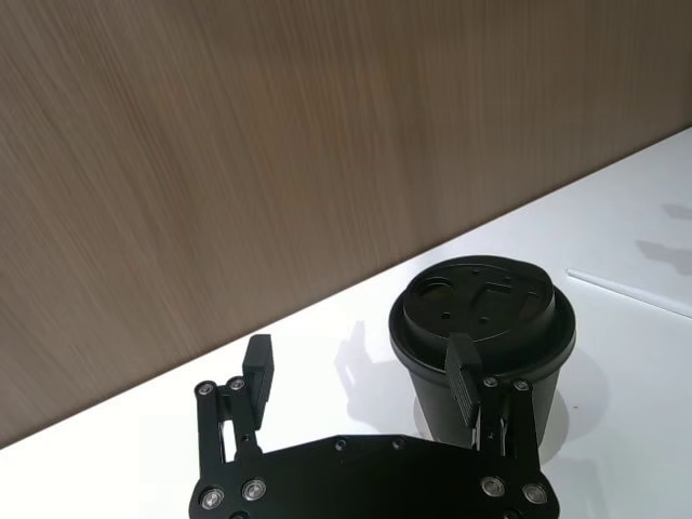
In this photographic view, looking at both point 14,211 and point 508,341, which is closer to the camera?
point 508,341

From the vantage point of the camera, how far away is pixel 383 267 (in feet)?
1.41

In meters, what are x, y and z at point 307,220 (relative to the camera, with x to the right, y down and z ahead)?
(-0.034, -0.038, 0.369)

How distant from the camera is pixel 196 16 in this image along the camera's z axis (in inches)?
10.77

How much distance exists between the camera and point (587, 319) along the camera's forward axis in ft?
1.05

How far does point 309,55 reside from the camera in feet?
1.03

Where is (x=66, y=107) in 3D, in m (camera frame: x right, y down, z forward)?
(-0.175, -0.098, 0.263)

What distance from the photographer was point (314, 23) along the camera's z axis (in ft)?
1.01

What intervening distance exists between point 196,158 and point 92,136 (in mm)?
66

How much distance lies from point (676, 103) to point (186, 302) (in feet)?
2.06

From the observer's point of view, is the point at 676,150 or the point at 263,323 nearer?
the point at 263,323

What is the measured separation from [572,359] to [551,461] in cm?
8.4

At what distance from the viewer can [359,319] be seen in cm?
38.2

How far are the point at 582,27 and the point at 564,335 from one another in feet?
1.26

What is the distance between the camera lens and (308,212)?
1.201ft

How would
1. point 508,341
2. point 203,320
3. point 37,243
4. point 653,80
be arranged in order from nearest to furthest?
point 508,341
point 37,243
point 203,320
point 653,80

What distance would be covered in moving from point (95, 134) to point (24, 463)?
256mm

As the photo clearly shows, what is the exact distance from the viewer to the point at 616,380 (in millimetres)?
269

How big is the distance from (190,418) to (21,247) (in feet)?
0.55

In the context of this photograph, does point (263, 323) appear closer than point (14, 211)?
No

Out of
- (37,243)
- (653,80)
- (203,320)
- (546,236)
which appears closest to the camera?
(37,243)

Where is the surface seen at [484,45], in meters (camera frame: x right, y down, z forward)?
(0.123, -0.195, 0.378)

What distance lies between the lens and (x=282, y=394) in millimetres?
326
